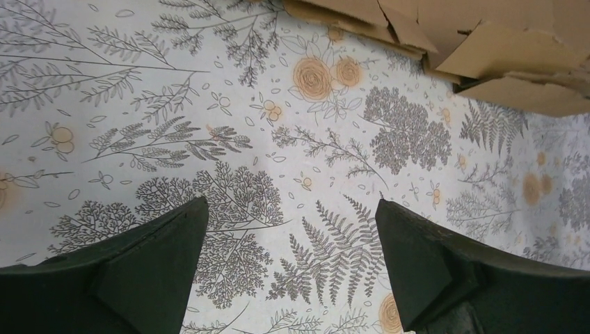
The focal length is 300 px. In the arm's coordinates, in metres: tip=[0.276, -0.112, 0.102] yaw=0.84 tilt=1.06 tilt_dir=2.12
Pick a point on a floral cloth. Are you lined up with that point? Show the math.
Floral cloth: at (177, 100)
Spot straight below the gripper: (239, 207)
Gap right in the image ≈ -0.049 m
Gap up in the image ≈ 0.077 m
Image right, in the arm's axes = (cos(yaw), sin(yaw)) = (cos(0.84), sin(0.84)) = (0.667, 0.745)
Image up, in the arm's axes = (-sin(yaw), cos(yaw)) = (-0.745, 0.667)
Move = gap right · image right + gap up · image up = -0.049 · (0.667, 0.745) + 0.077 · (-0.745, 0.667) = (-0.090, 0.015) m
New position = tip + move = (0.276, -0.112) + (-0.090, 0.015) = (0.186, -0.097) m
Distance to move = √((-0.090)² + 0.015²) = 0.091 m
Lined up (within 0.02 m)? 0.091 ≥ 0.02, so no
